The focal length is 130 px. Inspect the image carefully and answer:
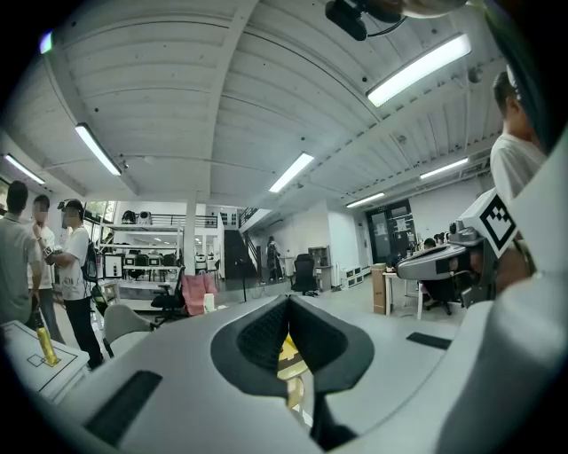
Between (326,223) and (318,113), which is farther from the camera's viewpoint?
(326,223)

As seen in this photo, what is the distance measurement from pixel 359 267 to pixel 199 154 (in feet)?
16.554

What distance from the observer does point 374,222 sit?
16.422ft

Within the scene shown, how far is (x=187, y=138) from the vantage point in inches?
58.71

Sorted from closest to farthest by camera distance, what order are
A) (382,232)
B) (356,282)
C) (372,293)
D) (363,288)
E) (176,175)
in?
1. (176,175)
2. (372,293)
3. (363,288)
4. (356,282)
5. (382,232)

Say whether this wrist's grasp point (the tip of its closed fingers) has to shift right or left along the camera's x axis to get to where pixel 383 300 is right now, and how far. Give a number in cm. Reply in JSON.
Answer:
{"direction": "right", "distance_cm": 147.8}

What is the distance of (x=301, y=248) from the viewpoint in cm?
488.1

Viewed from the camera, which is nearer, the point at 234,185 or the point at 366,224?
the point at 234,185

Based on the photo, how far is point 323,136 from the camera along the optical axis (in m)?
1.775

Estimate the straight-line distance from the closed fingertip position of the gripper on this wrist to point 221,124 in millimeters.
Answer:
2125

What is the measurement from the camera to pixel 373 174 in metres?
2.810

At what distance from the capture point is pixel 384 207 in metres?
4.638

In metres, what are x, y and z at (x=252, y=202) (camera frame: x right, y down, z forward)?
(-0.995, -0.755, 3.836)

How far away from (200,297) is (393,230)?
6300 millimetres

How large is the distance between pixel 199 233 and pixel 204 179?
640.2 centimetres

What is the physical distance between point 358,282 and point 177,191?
230.72 inches

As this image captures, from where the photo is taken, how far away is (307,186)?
3.357 m

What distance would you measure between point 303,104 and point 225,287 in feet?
14.325

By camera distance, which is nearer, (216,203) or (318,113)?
(318,113)

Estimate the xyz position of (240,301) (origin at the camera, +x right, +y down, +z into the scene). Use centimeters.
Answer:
(-119.9, 192.4, 319.7)

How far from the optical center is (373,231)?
5038mm

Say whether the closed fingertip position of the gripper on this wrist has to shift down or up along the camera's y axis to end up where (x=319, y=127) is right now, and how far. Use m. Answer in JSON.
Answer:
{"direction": "up", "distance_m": 1.488}

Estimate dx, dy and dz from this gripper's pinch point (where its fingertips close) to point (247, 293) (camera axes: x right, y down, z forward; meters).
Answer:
(-1.057, 1.684, 3.207)

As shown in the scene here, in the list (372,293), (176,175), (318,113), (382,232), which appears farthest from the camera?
(382,232)

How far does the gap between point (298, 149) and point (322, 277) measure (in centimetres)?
332.4

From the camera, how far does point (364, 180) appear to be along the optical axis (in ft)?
10.245

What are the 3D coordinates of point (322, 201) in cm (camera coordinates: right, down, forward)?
(114.6, -84.5, 414.1)
